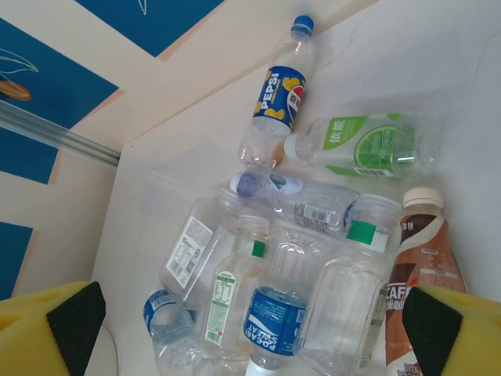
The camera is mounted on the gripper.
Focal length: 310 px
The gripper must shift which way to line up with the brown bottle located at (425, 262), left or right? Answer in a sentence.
The lateral correction needed for the brown bottle located at (425, 262) is to the right.

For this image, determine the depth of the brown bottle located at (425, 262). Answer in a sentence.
Looking through the camera, the brown bottle located at (425, 262) is about 23.7 cm away.

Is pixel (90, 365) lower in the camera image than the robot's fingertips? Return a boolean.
True.

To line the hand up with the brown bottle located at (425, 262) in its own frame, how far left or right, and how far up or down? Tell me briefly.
Go 13.4 cm right and 8.5 cm down.

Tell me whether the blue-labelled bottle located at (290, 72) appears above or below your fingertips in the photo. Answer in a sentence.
In the photo, the blue-labelled bottle located at (290, 72) is above the fingertips.

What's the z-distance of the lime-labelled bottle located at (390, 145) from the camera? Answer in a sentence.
In this image, the depth of the lime-labelled bottle located at (390, 145) is roughly 27.9 cm.

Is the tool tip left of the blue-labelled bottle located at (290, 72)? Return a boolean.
true

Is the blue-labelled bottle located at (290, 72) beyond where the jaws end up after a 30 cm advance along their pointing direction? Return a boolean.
true

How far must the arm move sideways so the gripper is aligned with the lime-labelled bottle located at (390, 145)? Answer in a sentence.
The horizontal offset in the image from the tool tip to the lime-labelled bottle located at (390, 145) is 12.5 cm right.

